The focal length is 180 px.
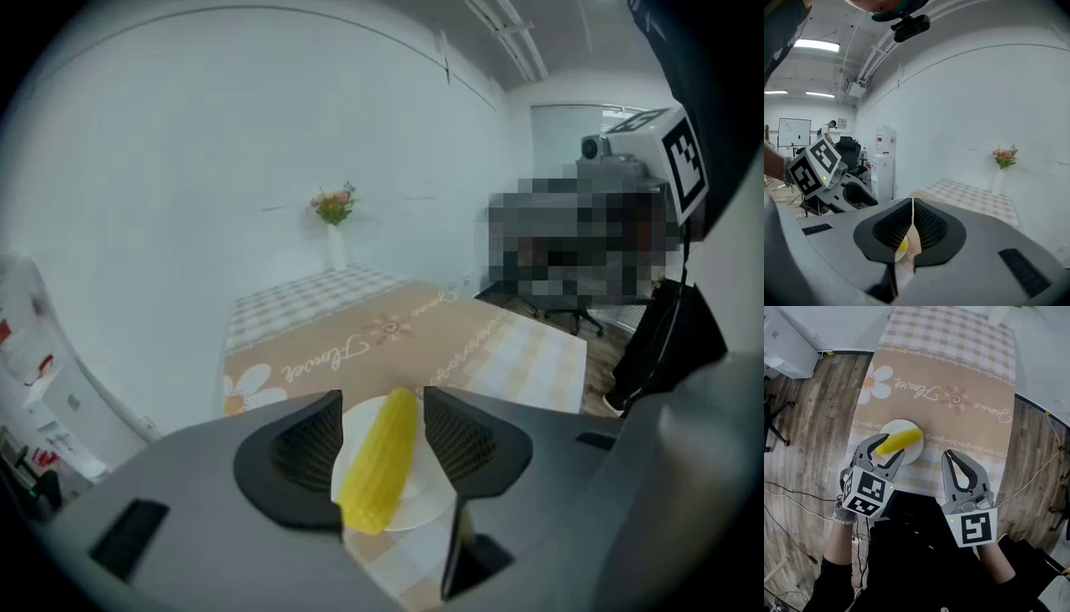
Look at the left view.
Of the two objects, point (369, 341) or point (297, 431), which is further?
point (369, 341)

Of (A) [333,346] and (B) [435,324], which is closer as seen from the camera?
(A) [333,346]

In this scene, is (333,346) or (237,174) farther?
(237,174)

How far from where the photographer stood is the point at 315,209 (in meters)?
0.661

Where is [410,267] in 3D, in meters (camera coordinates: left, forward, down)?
(-0.175, 1.100, -0.235)

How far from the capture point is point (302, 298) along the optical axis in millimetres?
563

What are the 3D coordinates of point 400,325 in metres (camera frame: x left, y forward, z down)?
(-0.041, 0.394, 0.044)

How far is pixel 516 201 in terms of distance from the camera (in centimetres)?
9.8

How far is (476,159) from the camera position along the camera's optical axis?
1161 mm

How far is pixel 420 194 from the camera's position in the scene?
3.162 ft

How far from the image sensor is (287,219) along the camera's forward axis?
64.2 centimetres

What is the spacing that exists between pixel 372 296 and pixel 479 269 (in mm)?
1503

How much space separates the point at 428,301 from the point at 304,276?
55.4 cm

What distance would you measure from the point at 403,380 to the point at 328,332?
204 mm

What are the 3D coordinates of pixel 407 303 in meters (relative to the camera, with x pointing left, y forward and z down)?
(-0.069, 0.484, -0.008)

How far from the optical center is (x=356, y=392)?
0.836 ft

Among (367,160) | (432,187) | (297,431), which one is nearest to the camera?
(297,431)

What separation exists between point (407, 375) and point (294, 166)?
2.701 feet

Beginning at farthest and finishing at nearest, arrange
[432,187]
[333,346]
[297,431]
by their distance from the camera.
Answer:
[432,187] → [333,346] → [297,431]

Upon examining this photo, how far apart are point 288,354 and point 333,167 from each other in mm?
765

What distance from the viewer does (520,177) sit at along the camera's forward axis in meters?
1.598

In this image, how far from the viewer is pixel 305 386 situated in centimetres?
26.5

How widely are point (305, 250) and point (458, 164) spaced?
1.206 meters
